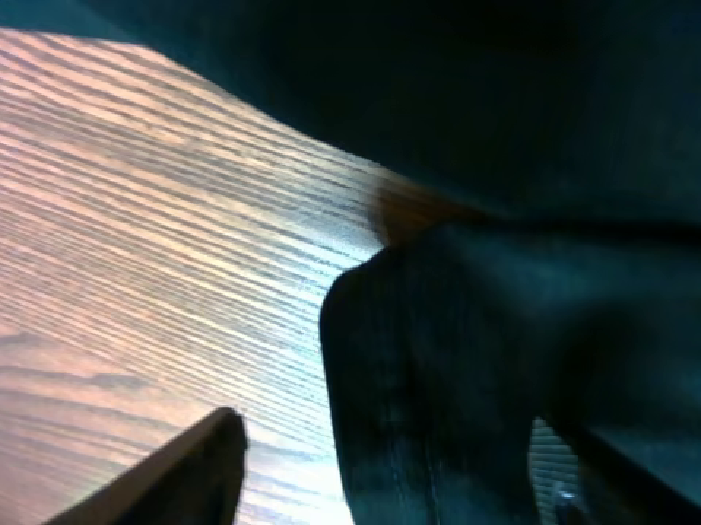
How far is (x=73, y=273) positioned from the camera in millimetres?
160

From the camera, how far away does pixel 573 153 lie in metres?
0.10

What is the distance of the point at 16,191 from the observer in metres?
0.15

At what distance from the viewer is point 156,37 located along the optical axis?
113 mm

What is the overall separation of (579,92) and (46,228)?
0.512ft

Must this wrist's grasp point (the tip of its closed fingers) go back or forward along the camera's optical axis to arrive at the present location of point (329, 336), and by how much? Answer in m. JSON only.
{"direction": "forward", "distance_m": 0.025}

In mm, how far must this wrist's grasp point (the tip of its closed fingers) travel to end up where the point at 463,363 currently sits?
30

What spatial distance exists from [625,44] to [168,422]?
18.4 centimetres

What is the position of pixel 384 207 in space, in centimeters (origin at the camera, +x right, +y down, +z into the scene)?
(0.8, -1.3, 11.4)

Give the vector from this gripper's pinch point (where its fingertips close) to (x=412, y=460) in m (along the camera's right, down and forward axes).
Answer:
(0.008, 0.015, 0.023)

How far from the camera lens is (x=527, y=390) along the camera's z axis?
0.11 metres

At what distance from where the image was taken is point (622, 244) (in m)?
0.10

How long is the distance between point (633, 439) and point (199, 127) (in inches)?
5.32

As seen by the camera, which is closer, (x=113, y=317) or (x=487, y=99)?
(x=487, y=99)

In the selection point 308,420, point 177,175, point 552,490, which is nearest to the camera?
point 552,490

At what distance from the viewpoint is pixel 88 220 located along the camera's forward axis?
0.15 m

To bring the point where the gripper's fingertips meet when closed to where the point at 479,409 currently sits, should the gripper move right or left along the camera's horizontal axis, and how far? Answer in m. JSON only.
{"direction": "right", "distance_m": 0.025}

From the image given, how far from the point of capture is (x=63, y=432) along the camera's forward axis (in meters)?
0.21

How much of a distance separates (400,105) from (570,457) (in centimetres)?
7.5

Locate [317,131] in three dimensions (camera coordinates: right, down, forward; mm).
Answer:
(-7, -31, 112)

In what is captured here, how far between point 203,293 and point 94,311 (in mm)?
47

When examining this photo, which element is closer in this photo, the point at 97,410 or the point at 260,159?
the point at 260,159

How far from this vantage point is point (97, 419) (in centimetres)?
19.6

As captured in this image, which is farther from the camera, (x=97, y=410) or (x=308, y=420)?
(x=97, y=410)

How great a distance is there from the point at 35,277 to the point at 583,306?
0.563 ft

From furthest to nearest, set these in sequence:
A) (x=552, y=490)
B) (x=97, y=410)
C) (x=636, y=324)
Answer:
(x=97, y=410)
(x=636, y=324)
(x=552, y=490)

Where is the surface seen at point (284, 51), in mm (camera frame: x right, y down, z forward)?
(-14, -46, 104)
